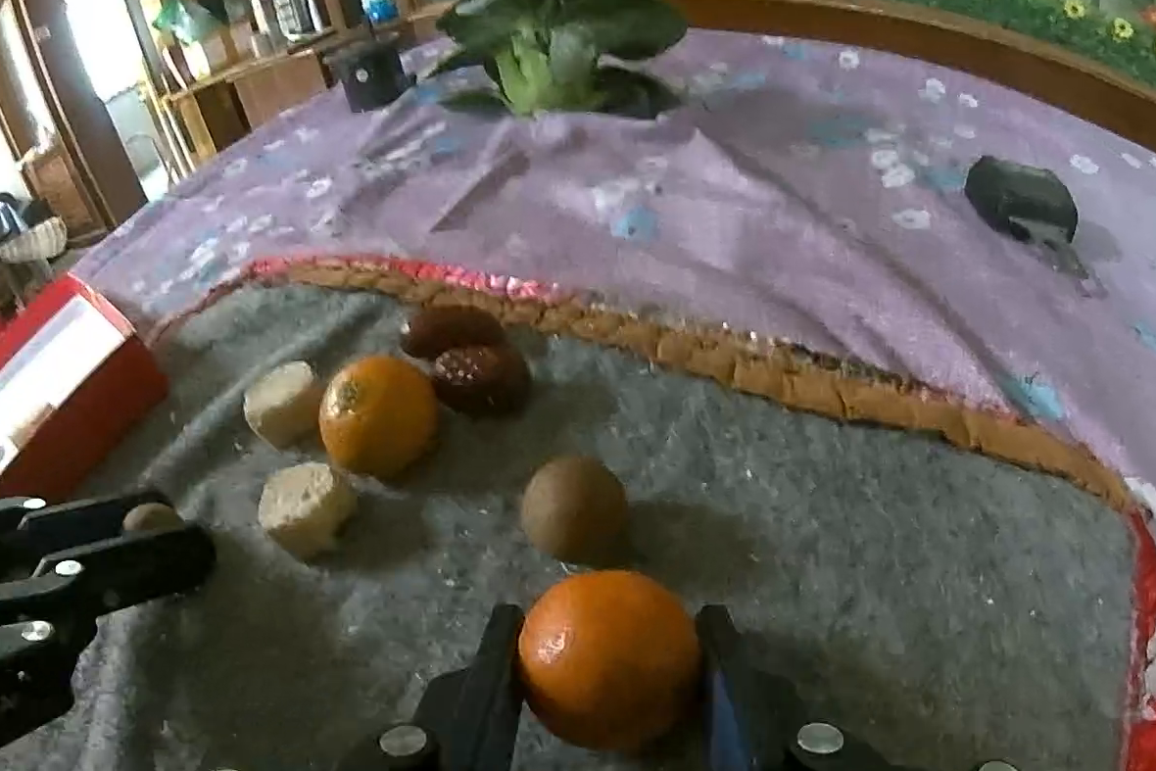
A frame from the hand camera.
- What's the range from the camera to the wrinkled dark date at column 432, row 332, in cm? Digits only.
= 17.9
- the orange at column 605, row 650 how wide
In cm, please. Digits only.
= 3.2
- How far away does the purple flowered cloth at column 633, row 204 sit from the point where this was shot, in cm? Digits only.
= 23.3
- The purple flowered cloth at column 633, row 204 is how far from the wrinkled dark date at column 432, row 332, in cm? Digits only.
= 10.9
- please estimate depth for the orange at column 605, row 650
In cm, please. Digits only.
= 9.7
